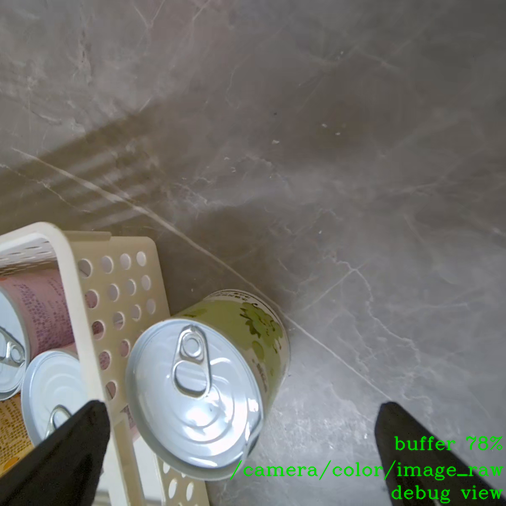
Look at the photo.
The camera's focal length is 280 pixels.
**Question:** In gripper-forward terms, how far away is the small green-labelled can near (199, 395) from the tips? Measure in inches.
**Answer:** 1.2 inches.

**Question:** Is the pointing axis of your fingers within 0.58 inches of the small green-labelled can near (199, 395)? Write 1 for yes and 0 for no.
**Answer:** 0

